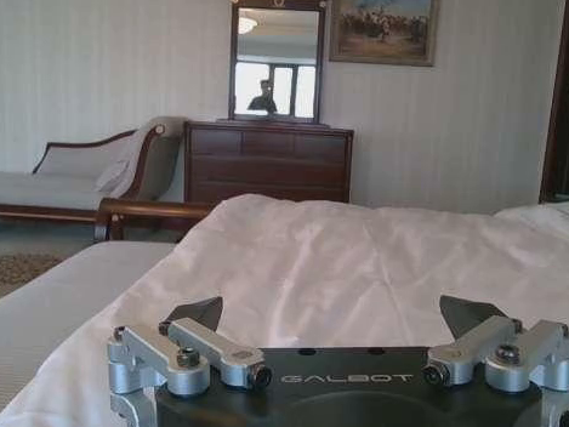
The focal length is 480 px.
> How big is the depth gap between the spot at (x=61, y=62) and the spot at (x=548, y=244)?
245 cm
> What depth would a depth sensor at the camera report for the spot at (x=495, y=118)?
362 cm
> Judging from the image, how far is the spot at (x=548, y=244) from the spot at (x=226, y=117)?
284 cm
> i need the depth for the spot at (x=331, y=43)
357 cm
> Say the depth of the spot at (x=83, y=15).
363 cm
